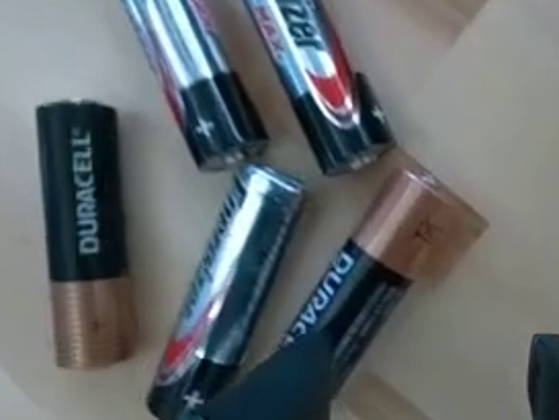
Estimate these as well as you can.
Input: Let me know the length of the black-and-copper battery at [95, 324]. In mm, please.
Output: 50 mm.
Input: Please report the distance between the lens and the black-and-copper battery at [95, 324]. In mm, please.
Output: 124 mm.
